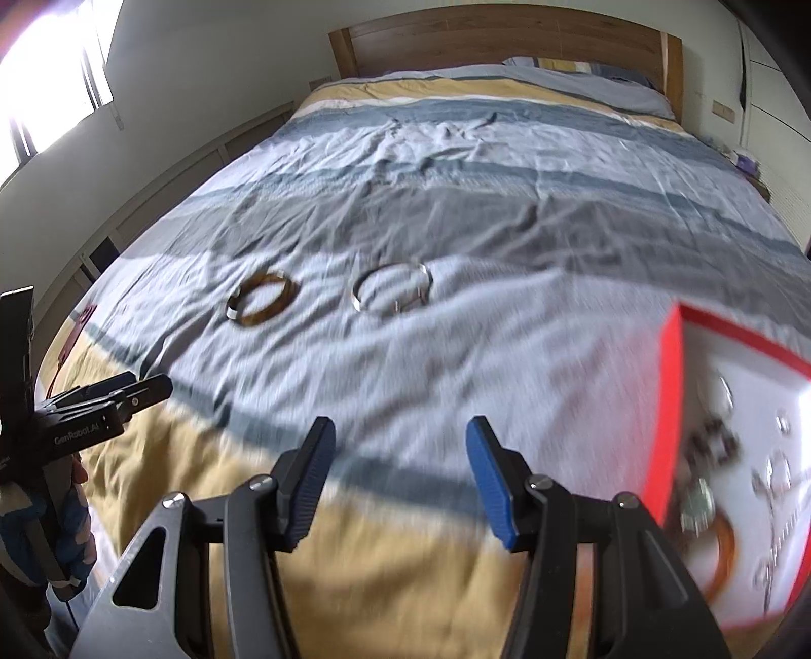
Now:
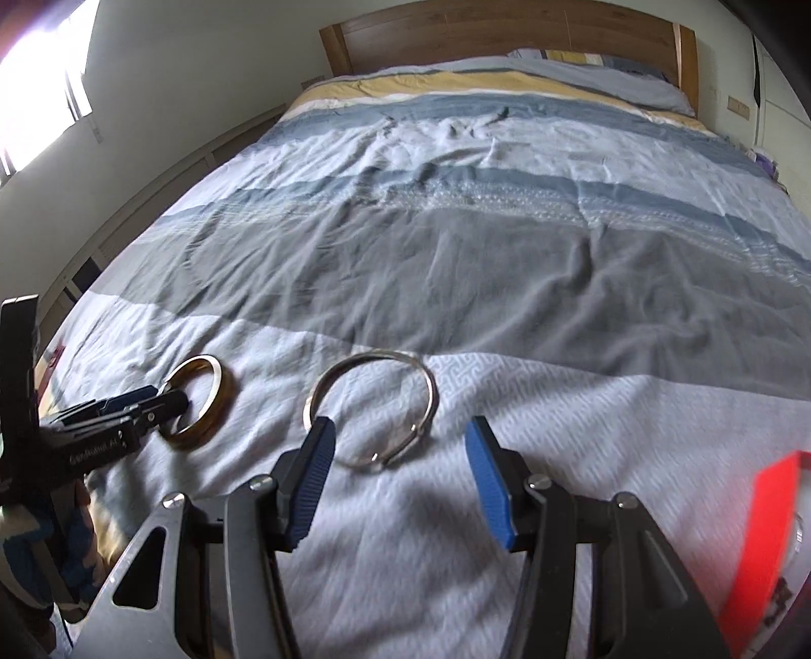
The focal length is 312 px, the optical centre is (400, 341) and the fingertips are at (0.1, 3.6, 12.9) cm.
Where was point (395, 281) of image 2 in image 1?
[405, 226]
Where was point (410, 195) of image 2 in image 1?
[414, 179]
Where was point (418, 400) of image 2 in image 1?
[421, 282]
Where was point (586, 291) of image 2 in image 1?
[527, 230]
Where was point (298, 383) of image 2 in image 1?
[344, 280]
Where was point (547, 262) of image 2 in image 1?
[504, 216]
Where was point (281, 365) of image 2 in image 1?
[331, 272]
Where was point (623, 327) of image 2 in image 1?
[551, 249]
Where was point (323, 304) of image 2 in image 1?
[358, 240]
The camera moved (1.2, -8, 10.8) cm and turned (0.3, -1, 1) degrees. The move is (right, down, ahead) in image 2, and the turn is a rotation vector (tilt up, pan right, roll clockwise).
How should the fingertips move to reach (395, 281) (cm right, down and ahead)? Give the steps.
Match in image 1: (405, 226)
Lens distortion: too large to triangulate
Depth: about 21.2 cm
Right of the camera = (x - centre x) * depth / focal length = (395 - 400) * 21.2 / 312 = -0.3 cm
Down from the camera = (y - centre y) * depth / focal length = (281 - 341) * 21.2 / 312 = -4.1 cm
From the fingertips = (right, down, depth) - fingertips = (-0.3, -4.1, 21.2) - (0.1, 3.6, 12.9) = (-0.4, -7.7, 8.3) cm
If I closed now, would that point be between the fingertips? no
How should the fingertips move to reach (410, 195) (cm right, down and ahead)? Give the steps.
Match in image 1: (414, 179)
Lens distortion: too large to triangulate
Depth: about 29.0 cm
Right of the camera: about 0.9 cm
Down from the camera: about -14.6 cm
From the fingertips = (right, down, depth) - fingertips = (0.9, -14.6, 29.0) - (0.1, 3.6, 12.9) = (0.8, -18.2, 16.1) cm
If I closed now, would that point be between the fingertips? no
